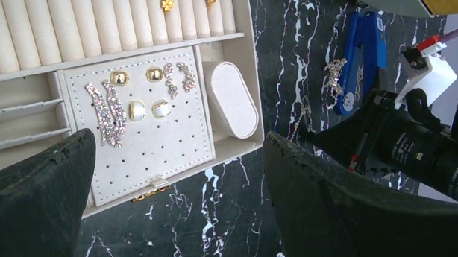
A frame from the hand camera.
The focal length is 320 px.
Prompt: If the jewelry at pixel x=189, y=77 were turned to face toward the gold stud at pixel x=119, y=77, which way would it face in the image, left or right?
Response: Left.

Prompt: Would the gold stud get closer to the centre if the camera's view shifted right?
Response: No.

